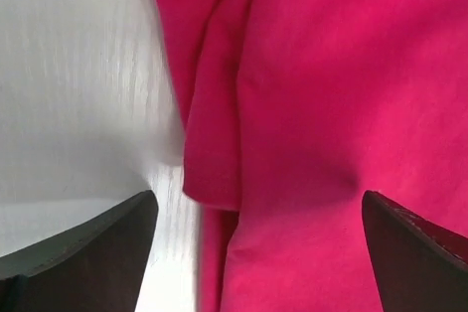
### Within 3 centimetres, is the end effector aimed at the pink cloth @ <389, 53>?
No

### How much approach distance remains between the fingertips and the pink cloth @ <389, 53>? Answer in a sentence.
The along-axis distance from the fingertips to the pink cloth @ <389, 53> works out to 4.6 centimetres.

